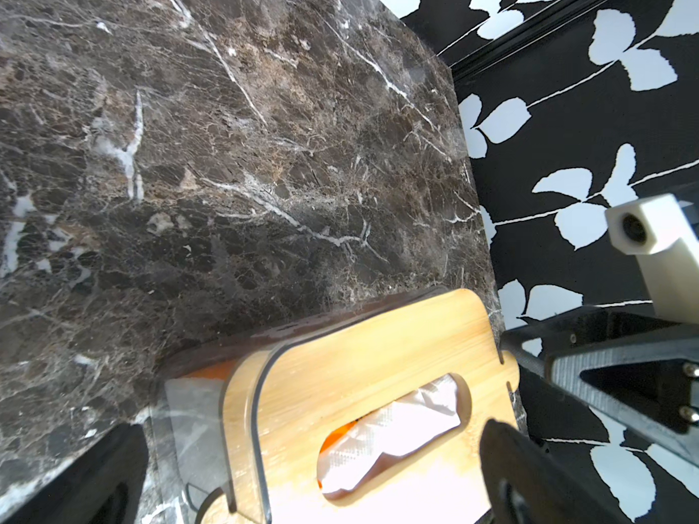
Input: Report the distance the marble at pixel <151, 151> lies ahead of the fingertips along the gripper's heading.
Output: Still 0.162 metres.
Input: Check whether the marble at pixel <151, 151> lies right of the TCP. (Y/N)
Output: N
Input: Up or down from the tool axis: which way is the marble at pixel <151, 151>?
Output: The gripper should go up.
